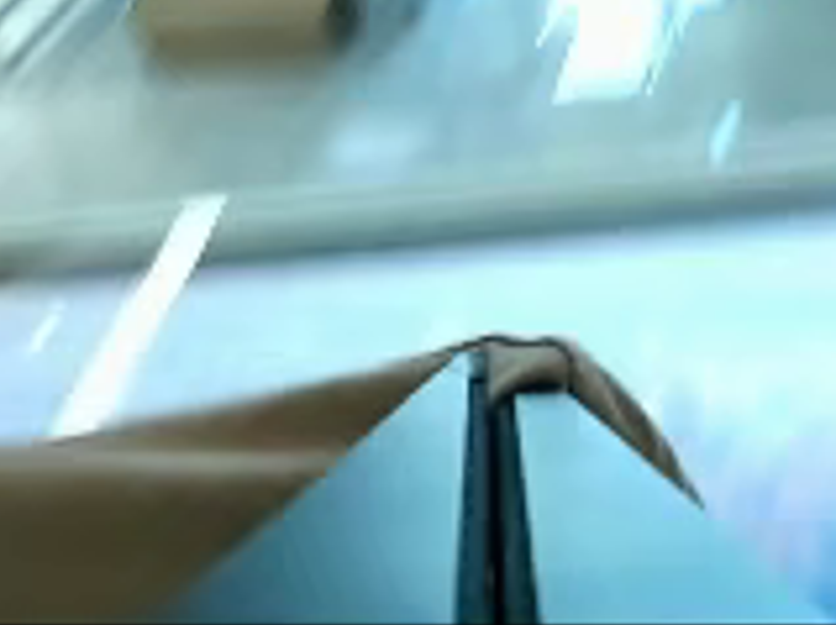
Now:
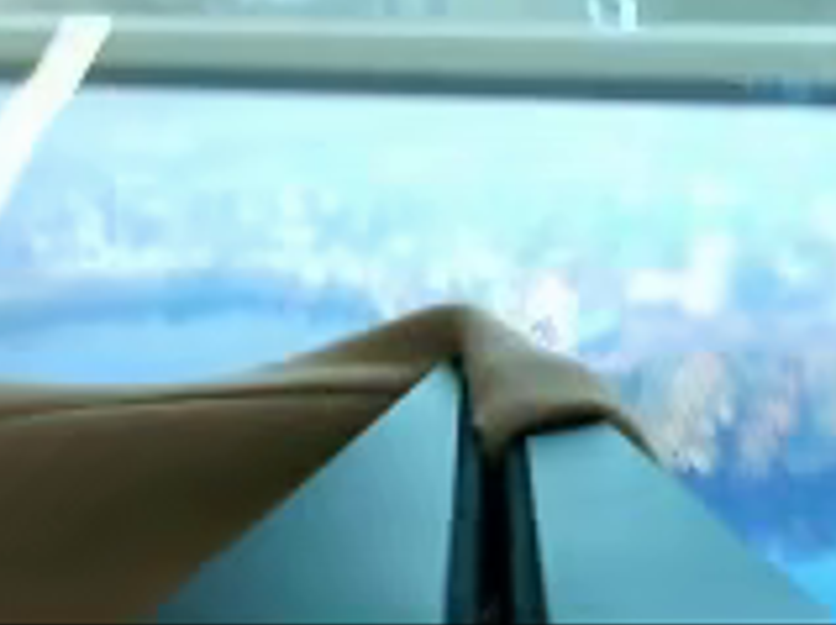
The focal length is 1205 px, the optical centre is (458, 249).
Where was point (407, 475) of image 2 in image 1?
on the gripper
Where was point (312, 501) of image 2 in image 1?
on the gripper
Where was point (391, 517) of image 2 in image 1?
on the gripper
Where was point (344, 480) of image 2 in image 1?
on the gripper
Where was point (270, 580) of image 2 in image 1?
on the gripper
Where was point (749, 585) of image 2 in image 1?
on the gripper
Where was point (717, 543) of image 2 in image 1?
on the gripper
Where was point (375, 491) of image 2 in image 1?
on the gripper
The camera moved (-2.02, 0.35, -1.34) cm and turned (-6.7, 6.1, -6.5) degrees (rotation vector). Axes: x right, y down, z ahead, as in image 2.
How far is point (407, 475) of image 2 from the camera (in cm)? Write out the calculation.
Same point in image 1: it moves with the camera, so can't triangulate
Depth by eye ≈ 12.4 cm
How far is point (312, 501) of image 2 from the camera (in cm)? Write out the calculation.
Same point in image 1: it moves with the camera, so can't triangulate
Depth by eye ≈ 11.8 cm
